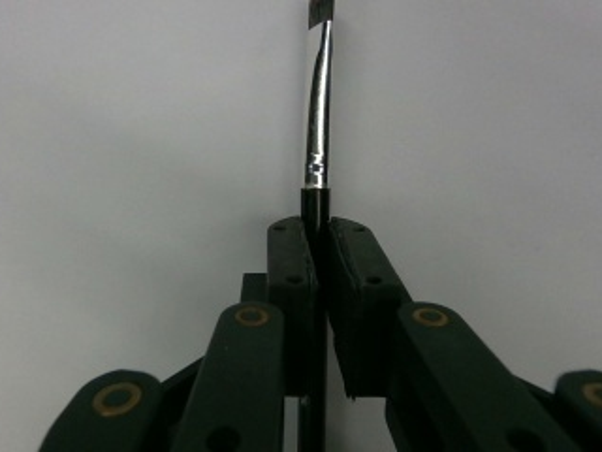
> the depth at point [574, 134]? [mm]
Relative to the camera, point [574, 134] sits at a depth of 121 millimeters.
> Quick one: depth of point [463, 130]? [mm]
Measured from the camera, point [463, 130] is 119 millimeters away.
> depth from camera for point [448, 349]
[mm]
In this image, the depth of point [448, 349] is roughly 65 millimeters.
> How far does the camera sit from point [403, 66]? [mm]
The depth of point [403, 66] is 117 millimeters.
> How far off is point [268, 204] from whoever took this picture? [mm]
The range from the camera to point [268, 204] is 117 millimeters.
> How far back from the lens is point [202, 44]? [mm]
In this image, the depth of point [202, 44] is roughly 114 millimeters.
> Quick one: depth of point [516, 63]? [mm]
The range from the camera to point [516, 63] is 119 millimeters.
